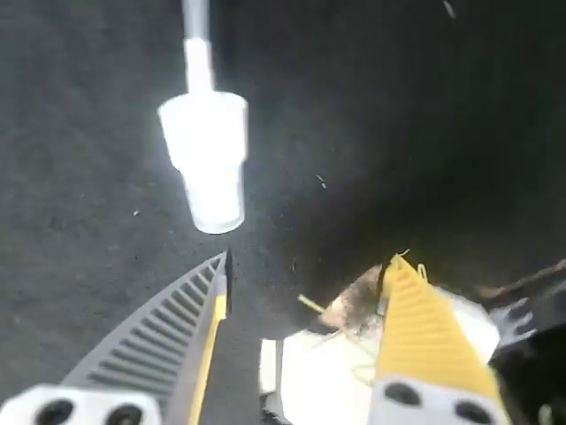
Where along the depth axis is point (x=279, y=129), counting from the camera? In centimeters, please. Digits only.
13.5

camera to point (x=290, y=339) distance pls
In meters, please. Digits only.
0.189

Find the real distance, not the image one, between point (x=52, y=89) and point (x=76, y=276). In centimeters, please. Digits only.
7.4

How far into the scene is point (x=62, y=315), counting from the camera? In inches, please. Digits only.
6.7

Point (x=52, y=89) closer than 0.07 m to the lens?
nope

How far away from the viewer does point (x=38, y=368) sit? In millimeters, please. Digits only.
187

